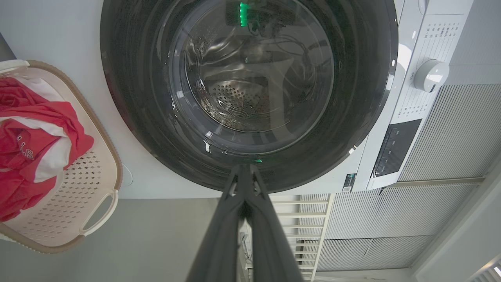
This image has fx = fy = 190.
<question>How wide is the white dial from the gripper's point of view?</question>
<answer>2.1 inches</answer>
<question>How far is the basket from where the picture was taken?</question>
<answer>12.9 inches</answer>
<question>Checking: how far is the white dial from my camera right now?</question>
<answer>12.5 inches</answer>
